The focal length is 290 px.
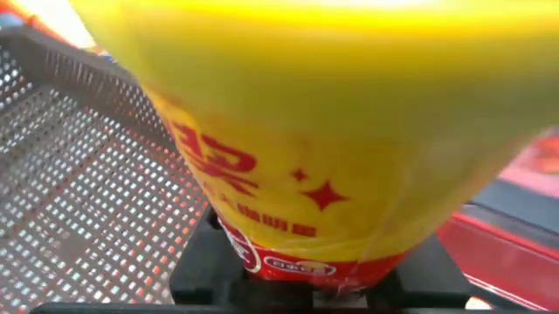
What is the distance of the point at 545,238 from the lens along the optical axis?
0.434ft

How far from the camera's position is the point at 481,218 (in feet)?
0.491

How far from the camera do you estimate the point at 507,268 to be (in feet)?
0.476

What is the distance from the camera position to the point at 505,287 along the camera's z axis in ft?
0.495

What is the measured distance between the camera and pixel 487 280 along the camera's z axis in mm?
156

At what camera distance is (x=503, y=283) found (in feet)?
0.493

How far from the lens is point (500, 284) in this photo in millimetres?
152

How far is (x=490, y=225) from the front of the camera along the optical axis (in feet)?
0.478

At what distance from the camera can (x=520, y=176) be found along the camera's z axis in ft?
0.499
